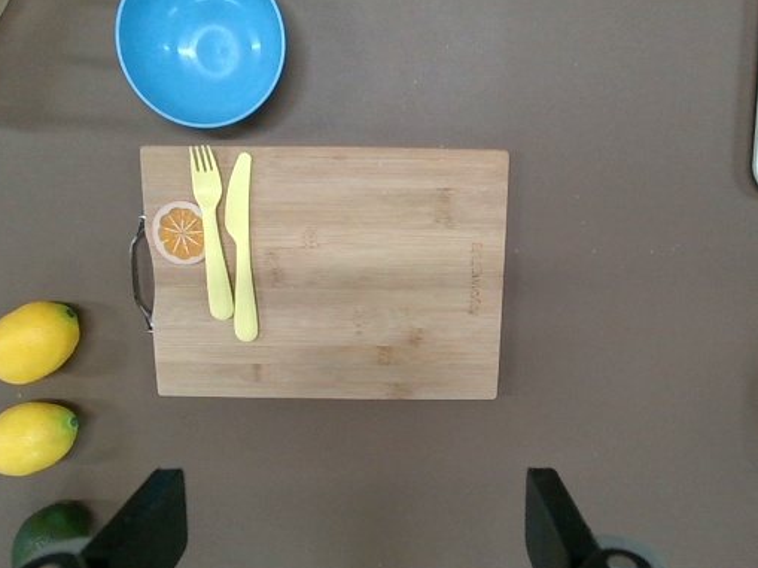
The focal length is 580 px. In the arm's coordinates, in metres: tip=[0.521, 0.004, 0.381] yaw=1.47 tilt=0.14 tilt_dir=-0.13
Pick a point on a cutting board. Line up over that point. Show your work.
Cutting board: pixel (380, 242)
Spot straight below the gripper: (383, 239)
Offset right in the image ~ -0.002 m
Offset up in the image ~ -0.003 m
Image right, in the arm's axes = (cos(yaw), sin(yaw)) = (cos(1.47), sin(1.47)) = (0.101, 0.995)
Image up, in the arm's axes = (-sin(yaw), cos(yaw)) = (-0.995, 0.101)
Move = offset right * image right + offset up * image up = -0.002 * (0.101, 0.995) + (-0.003) * (-0.995, 0.101) = (0.003, -0.002) m
Goal = tip + move = (0.521, 0.004) + (0.003, -0.002) = (0.524, 0.002) m
Distance to move = sqrt(0.003**2 + (-0.002)**2) = 0.004 m
Lined up to begin with (within 0.02 m)? 0.004 < 0.02, so yes
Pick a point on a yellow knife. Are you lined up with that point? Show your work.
Yellow knife: pixel (237, 190)
Spot straight below the gripper: (383, 239)
Offset right in the image ~ -0.128 m
Offset up in the image ~ 0.047 m
Image right, in the arm's axes = (cos(yaw), sin(yaw)) = (cos(1.47), sin(1.47)) = (0.101, 0.995)
Image up, in the arm's axes = (-sin(yaw), cos(yaw)) = (-0.995, 0.101)
Move = offset right * image right + offset up * image up = -0.128 * (0.101, 0.995) + 0.047 * (-0.995, 0.101) = (-0.060, -0.123) m
Goal = tip + move = (0.521, 0.004) + (-0.060, -0.123) = (0.461, -0.119) m
Distance to move = sqrt((-0.060)**2 + (-0.123)**2) = 0.137 m
Lined up (within 0.02 m)? 0.137 >= 0.02, so no
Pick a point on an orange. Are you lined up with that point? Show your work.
Orange: pixel (177, 219)
Spot straight below the gripper: (383, 239)
Offset right in the image ~ -0.183 m
Offset up in the image ~ 0.023 m
Image right, in the arm's axes = (cos(yaw), sin(yaw)) = (cos(1.47), sin(1.47)) = (0.101, 0.995)
Image up, in the arm's axes = (-sin(yaw), cos(yaw)) = (-0.995, 0.101)
Move = offset right * image right + offset up * image up = -0.183 * (0.101, 0.995) + 0.023 * (-0.995, 0.101) = (-0.041, -0.180) m
Goal = tip + move = (0.521, 0.004) + (-0.041, -0.180) = (0.480, -0.176) m
Distance to move = sqrt((-0.041)**2 + (-0.180)**2) = 0.185 m
Lined up (within 0.02 m)? 0.185 >= 0.02, so no
